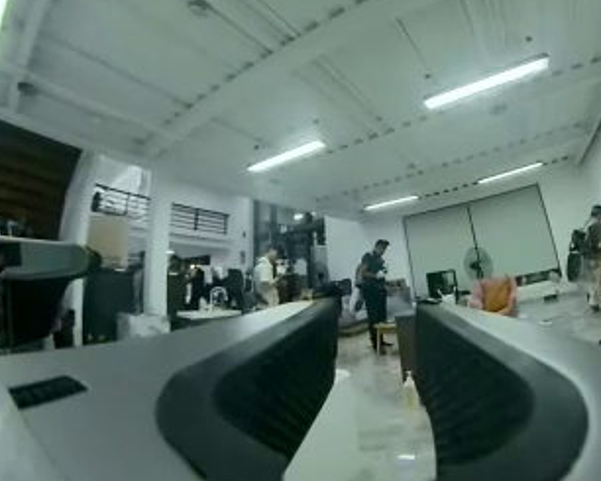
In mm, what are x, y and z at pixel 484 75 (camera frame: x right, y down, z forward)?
(1531, -1349, 1909)

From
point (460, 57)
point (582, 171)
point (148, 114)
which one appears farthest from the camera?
point (582, 171)

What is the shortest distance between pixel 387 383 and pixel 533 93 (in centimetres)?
356.5

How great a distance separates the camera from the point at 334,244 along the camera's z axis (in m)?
5.441

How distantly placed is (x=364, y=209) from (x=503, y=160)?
8.491ft

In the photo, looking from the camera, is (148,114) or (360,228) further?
(360,228)

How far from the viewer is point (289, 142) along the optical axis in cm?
385.8

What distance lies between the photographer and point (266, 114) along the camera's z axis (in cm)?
319.6

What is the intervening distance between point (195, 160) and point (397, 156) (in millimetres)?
3117

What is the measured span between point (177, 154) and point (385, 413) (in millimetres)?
3987

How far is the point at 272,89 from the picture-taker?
2.711 m

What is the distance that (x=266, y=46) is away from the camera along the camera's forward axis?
2.122 metres

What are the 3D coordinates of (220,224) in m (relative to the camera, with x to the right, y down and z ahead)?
(-1.532, -0.271, 5.928)

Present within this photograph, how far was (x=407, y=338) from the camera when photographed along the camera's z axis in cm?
240.8

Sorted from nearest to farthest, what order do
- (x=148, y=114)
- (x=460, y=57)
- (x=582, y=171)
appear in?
(x=460, y=57)
(x=148, y=114)
(x=582, y=171)

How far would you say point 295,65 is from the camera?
206.4 centimetres

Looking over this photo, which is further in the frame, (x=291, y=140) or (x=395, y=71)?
(x=291, y=140)

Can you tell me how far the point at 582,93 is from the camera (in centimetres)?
238.3

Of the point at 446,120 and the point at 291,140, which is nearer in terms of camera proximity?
the point at 446,120

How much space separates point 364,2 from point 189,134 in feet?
9.023

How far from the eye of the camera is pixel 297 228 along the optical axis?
545.5cm

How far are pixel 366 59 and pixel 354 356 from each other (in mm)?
3978

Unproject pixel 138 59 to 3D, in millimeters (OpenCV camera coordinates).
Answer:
(-1527, -1465, 2264)
